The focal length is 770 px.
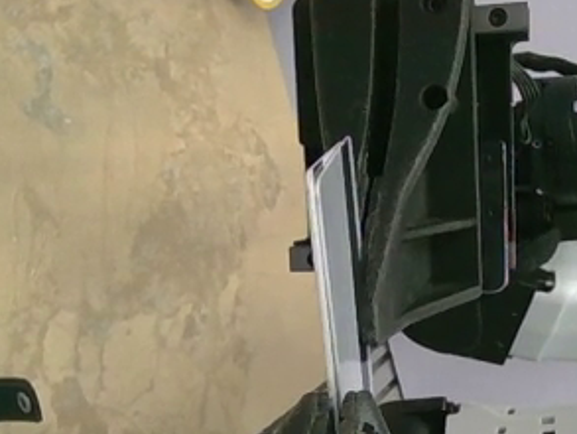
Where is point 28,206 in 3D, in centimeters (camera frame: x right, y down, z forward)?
(-14.2, -0.5, 44.3)

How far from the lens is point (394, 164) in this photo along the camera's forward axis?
0.701 feet

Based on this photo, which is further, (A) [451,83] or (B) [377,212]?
(A) [451,83]

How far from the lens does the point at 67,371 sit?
0.432 metres

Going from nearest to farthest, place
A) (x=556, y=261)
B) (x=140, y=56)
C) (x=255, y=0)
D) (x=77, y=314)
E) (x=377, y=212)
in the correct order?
(x=377, y=212)
(x=556, y=261)
(x=77, y=314)
(x=140, y=56)
(x=255, y=0)

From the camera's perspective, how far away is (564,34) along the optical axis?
2.346ft

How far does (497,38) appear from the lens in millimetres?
253

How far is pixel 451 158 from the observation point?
0.800 ft

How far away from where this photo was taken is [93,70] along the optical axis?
52.6cm

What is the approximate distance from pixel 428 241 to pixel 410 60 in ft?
0.182

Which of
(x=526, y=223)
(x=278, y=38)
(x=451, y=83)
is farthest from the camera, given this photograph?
(x=278, y=38)

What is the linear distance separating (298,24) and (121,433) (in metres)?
0.288

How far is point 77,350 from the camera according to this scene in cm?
44.2

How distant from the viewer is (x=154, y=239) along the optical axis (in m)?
0.533

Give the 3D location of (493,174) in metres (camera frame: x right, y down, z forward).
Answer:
(0.067, -0.014, 0.246)

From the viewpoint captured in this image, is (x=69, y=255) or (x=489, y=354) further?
(x=69, y=255)

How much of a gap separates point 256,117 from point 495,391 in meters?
0.374

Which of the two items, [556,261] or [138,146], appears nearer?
[556,261]

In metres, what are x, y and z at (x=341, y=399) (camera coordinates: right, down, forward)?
(0.010, 0.034, 0.142)

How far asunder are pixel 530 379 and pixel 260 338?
0.318 meters

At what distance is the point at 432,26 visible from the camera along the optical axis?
235mm

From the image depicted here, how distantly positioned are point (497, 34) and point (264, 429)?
413 mm
